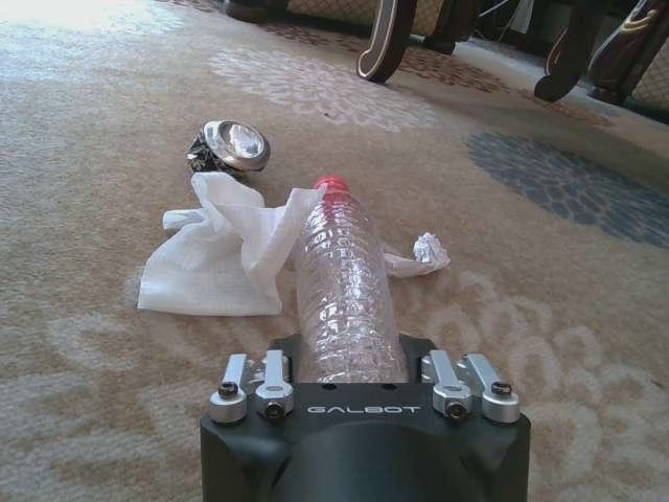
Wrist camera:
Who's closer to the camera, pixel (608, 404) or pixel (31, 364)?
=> pixel (31, 364)
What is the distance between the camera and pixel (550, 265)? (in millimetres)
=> 416
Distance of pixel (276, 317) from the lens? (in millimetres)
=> 271
